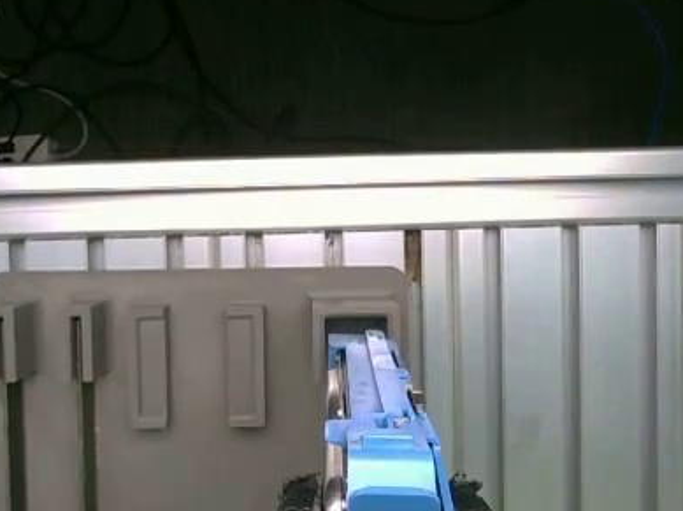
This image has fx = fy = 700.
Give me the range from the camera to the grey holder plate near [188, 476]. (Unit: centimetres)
The camera is 34.3 centimetres from the grey holder plate near [188, 476].
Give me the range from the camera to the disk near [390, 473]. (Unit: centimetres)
The camera is 13.7 centimetres from the disk near [390, 473].
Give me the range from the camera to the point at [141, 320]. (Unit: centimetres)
The camera is 33.2 centimetres from the point at [141, 320].
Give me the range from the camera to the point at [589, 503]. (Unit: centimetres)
The camera is 36.1 centimetres from the point at [589, 503].
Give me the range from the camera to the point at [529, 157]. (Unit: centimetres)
The camera is 35.0 centimetres from the point at [529, 157].
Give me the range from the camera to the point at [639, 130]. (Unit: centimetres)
The camera is 120.0 centimetres from the point at [639, 130].
